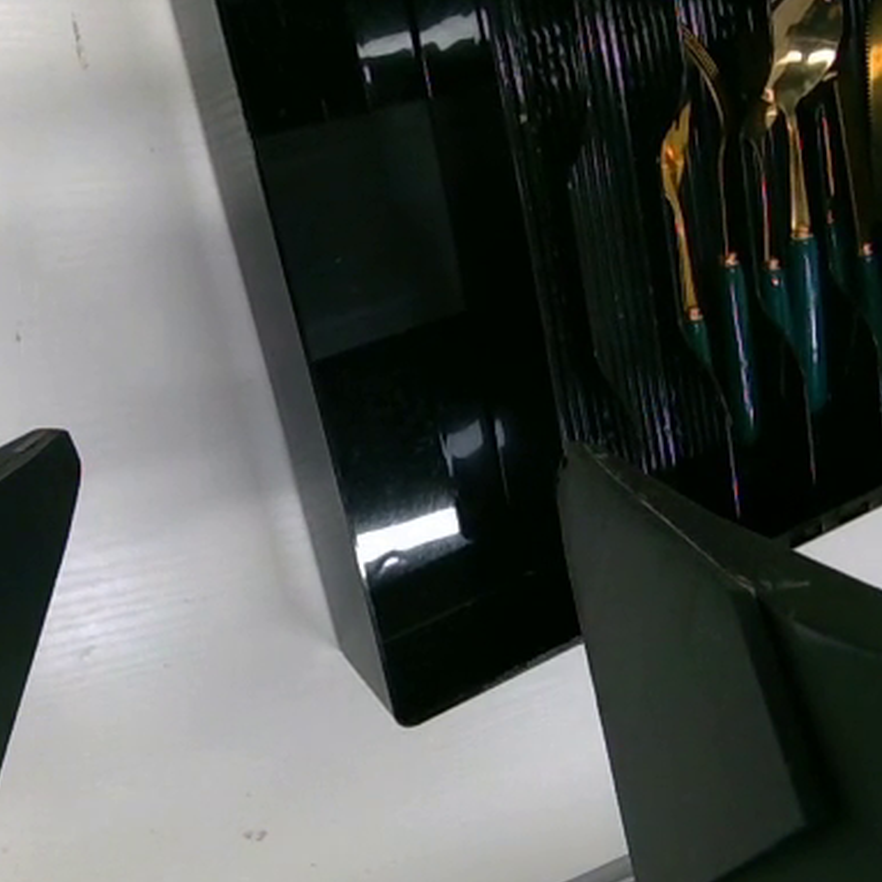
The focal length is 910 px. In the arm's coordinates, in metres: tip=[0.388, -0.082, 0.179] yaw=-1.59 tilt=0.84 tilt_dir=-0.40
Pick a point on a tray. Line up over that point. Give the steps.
Tray: pixel (279, 371)
Where the gripper would land: (139, 348)
Offset right in the image: about 0.043 m
Offset up in the image: about -0.007 m
Image right, in the arm's axes = (cos(yaw), sin(yaw)) = (cos(-1.59), sin(-1.59)) = (-0.019, -1.000)
Image up, in the arm's axes = (-sin(yaw), cos(yaw)) = (1.000, -0.019)
Move = offset right * image right + offset up * image up = 0.043 * (-0.019, -1.000) + (-0.007) * (1.000, -0.019) = (-0.008, -0.043) m
New position = tip + move = (0.388, -0.082) + (-0.008, -0.043) = (0.380, -0.125) m
Distance to move = sqrt((-0.008)^2 + (-0.043)^2) = 0.044 m
Lined up before moving (within 0.02 m)? 0.044 >= 0.02, so no
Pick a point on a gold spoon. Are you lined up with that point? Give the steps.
Gold spoon: pixel (802, 26)
Where the gripper would land: (139, 348)
Offset right in the image: about 0.239 m
Offset up in the image: about 0.118 m
Image right, in the arm's axes = (cos(yaw), sin(yaw)) = (cos(-1.59), sin(-1.59)) = (-0.019, -1.000)
Image up, in the arm's axes = (-sin(yaw), cos(yaw)) = (1.000, -0.019)
Move = offset right * image right + offset up * image up = 0.239 * (-0.019, -1.000) + 0.118 * (1.000, -0.019) = (0.113, -0.241) m
New position = tip + move = (0.388, -0.082) + (0.113, -0.241) = (0.501, -0.323) m
Distance to move = sqrt(0.113^2 + (-0.241)^2) = 0.266 m
Lined up (within 0.02 m)? 0.266 >= 0.02, so no
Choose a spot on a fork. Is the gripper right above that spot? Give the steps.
Fork: pixel (678, 176)
Where the gripper would land: (139, 348)
Offset right in the image: about 0.211 m
Offset up in the image: about 0.063 m
Image right, in the arm's axes = (cos(yaw), sin(yaw)) = (cos(-1.59), sin(-1.59)) = (-0.019, -1.000)
Image up, in the arm's axes = (-sin(yaw), cos(yaw)) = (1.000, -0.019)
Move = offset right * image right + offset up * image up = 0.211 * (-0.019, -1.000) + 0.063 * (1.000, -0.019) = (0.059, -0.212) m
New position = tip + move = (0.388, -0.082) + (0.059, -0.212) = (0.447, -0.294) m
Distance to move = sqrt(0.059^2 + (-0.212)^2) = 0.220 m
Lined up (within 0.02 m)? 0.220 >= 0.02, so no
